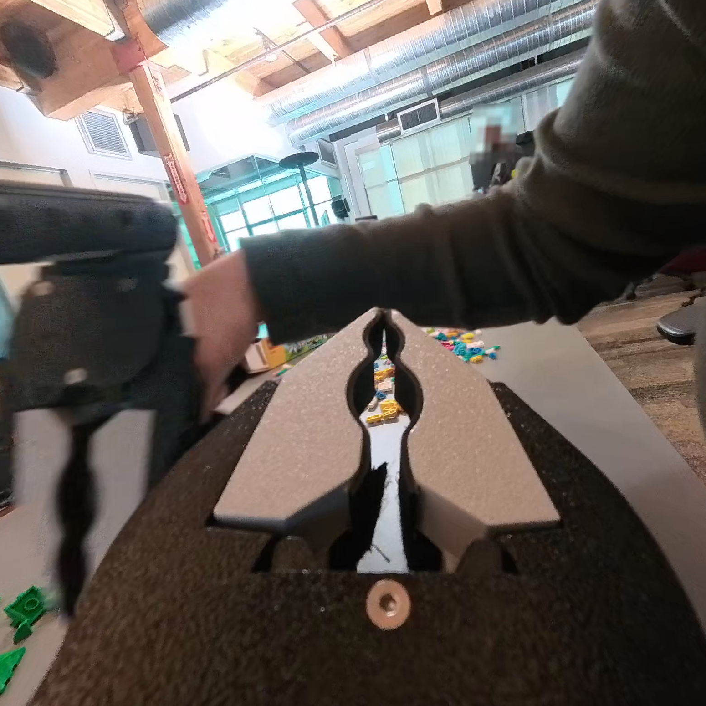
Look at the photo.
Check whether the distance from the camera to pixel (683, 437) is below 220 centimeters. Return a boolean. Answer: true
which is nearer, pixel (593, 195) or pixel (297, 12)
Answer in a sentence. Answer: When pixel (593, 195) and pixel (297, 12) are compared by distance to the camera, the closer is pixel (593, 195).
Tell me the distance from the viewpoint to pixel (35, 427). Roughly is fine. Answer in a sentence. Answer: Pixel (35, 427) has a depth from the camera of 17 centimeters.
